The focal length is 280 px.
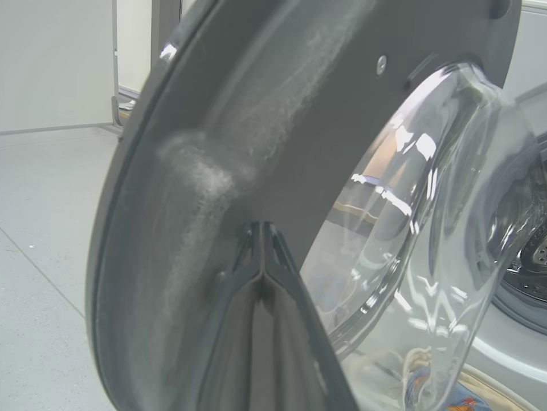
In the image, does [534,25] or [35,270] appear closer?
[534,25]

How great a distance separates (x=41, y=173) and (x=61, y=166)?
100 mm

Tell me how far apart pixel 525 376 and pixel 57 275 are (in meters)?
1.015

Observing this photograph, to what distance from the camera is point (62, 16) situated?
3.891 feet

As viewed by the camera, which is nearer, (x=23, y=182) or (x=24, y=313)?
(x=24, y=313)

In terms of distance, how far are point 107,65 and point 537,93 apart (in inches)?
67.95

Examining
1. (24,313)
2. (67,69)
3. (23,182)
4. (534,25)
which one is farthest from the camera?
(67,69)

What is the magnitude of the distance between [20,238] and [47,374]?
466mm

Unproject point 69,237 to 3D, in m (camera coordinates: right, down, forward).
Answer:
(-0.622, 0.099, 0.836)

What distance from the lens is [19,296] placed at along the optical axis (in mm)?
626

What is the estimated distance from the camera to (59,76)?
1297mm

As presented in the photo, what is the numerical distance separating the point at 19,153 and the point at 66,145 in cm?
21.4

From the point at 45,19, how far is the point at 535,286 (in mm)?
1849

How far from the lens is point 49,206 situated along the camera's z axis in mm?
943

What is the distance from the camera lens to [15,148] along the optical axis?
124.9 centimetres

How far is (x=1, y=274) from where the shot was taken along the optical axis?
2.163 ft

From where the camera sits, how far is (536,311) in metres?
0.435

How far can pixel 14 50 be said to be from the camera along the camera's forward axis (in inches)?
44.20

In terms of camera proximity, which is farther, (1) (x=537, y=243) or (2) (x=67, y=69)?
(2) (x=67, y=69)

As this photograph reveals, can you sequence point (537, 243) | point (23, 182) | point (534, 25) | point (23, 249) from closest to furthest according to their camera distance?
point (534, 25)
point (537, 243)
point (23, 249)
point (23, 182)

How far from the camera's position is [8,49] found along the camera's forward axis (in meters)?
1.106

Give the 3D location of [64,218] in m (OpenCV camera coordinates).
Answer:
(-0.696, 0.043, 0.910)

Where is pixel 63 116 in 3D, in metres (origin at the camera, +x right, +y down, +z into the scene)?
(-1.090, -0.463, 1.397)
